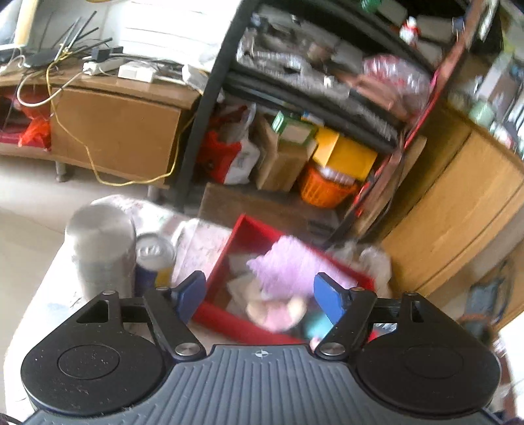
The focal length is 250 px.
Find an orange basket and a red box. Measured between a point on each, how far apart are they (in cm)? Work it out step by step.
Orange basket: at (321, 192), depth ~ 86.5 cm
Red box: at (252, 235), depth ~ 43.3 cm
Difference in the image plane ~ 26.5 cm
Depth difference = 86.5 - 43.3 = 43.2 cm
Total distance = sqrt(difference in the image plane**2 + depth difference**2) = sqrt(26.5**2 + 43.2**2) = 50.7 cm
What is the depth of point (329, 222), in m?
0.87
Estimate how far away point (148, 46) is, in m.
0.63
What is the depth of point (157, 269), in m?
0.24
